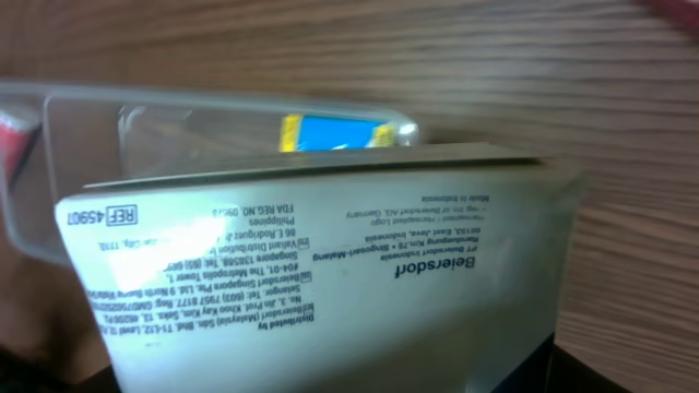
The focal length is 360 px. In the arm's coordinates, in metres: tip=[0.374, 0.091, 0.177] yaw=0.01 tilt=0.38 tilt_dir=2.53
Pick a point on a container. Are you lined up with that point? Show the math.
Container: at (120, 134)
Going straight down, the gripper lands at: (423, 191)
Error right in the image ~ -0.306 m
Error up in the image ~ 0.037 m
Image right, in the arm's axes = (cos(yaw), sin(yaw)) = (cos(0.01), sin(0.01)) = (1.000, 0.010)
Image up, in the arm's axes = (-sin(yaw), cos(yaw)) = (-0.010, 1.000)
Move = error right * image right + error up * image up = -0.306 * (1.000, 0.010) + 0.037 * (-0.010, 1.000) = (-0.306, 0.034) m
Goal = tip + move = (0.374, 0.091) + (-0.306, 0.034) = (0.068, 0.125) m
Length of the move = sqrt((-0.306)**2 + 0.034**2) = 0.308 m
Lined up (within 0.02 m)? 0.308 >= 0.02, so no
